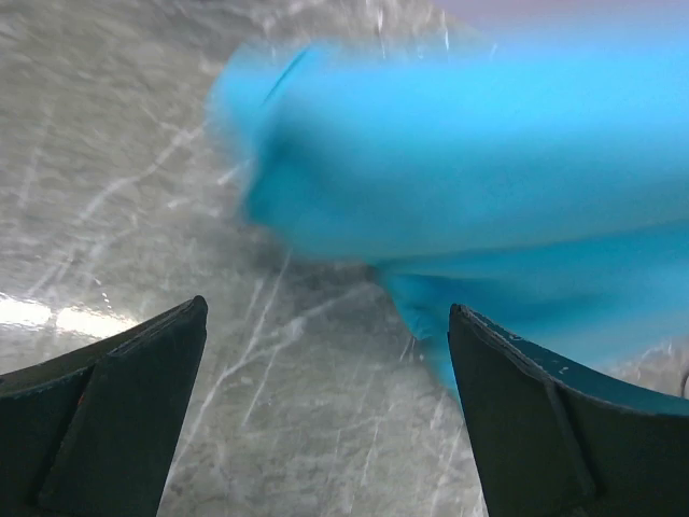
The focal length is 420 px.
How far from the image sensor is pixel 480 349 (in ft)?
0.38

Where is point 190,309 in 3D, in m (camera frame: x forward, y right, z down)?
(0.137, -0.050, 0.016)

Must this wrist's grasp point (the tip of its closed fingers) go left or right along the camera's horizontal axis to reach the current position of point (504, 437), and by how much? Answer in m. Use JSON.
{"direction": "right", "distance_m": 0.044}

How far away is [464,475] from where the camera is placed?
364 millimetres

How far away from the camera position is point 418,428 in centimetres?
35.7

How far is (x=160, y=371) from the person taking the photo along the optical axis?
11.4 centimetres

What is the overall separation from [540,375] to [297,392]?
10.17 inches

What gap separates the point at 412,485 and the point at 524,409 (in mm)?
295

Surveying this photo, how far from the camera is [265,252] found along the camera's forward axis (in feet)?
1.11

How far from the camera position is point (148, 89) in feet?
1.09

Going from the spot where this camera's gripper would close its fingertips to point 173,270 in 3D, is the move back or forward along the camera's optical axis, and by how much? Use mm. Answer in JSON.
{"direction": "forward", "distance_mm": 155}

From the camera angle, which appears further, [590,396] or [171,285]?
[171,285]

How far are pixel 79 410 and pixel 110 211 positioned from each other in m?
0.25

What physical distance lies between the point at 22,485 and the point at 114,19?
38.0cm

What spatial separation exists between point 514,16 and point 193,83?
437mm

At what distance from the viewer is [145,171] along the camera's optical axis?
0.32 meters

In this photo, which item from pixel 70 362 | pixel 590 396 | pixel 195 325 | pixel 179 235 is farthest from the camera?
pixel 179 235

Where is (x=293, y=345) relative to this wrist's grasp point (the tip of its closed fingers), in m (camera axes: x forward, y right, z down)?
(0.179, -0.033, 0.048)

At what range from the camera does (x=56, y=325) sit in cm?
26.3

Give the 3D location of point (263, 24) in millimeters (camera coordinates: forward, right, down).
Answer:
(404, -77, -229)

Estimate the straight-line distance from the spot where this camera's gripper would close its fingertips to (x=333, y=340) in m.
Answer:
0.20

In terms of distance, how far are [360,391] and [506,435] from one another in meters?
0.26

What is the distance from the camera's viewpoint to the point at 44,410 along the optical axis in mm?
70

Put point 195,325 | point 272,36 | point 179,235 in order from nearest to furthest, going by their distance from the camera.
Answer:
point 195,325, point 179,235, point 272,36

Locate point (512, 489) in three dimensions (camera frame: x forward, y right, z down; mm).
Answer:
(93, 38, 51)

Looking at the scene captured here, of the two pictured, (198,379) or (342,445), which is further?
(342,445)

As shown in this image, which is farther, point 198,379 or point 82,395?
point 198,379
